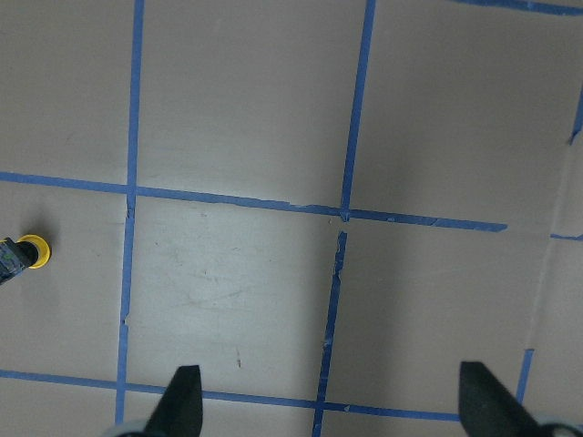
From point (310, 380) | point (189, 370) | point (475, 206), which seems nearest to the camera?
point (189, 370)

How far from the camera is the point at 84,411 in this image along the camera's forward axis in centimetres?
51.5

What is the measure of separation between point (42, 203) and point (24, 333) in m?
0.160

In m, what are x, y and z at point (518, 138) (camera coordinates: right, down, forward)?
(0.246, -0.089, 0.461)

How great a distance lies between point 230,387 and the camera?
1.672ft

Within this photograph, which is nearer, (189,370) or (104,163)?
(189,370)

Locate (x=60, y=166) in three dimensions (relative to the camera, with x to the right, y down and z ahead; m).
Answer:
(-0.258, -0.060, 0.466)

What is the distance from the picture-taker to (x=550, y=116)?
0.457 meters

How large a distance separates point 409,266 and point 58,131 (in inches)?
16.43

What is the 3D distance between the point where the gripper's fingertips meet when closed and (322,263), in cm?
32.5

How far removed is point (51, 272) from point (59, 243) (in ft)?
0.120

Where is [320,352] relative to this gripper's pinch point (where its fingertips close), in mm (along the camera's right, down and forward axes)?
(19, 100, 342)

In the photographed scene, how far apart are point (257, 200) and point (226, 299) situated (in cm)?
12.2

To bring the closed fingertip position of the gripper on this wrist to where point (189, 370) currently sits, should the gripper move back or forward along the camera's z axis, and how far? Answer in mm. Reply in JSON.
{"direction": "back", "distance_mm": 21}

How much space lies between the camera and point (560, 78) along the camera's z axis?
45.1cm

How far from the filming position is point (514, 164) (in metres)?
0.466

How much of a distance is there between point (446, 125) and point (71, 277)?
17.95 inches

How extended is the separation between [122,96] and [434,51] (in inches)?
13.19

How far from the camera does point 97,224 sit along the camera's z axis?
47.7cm

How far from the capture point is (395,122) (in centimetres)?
45.9

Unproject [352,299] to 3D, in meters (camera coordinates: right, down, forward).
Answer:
(0.068, 0.093, 0.492)

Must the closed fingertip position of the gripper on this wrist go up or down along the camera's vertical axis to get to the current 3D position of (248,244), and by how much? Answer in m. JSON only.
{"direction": "up", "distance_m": 0.030}

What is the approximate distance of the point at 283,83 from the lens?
0.451 metres

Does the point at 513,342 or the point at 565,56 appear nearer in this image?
the point at 565,56

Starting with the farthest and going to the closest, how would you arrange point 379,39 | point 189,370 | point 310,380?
point 310,380 > point 379,39 > point 189,370

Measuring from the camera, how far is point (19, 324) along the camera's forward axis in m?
0.496
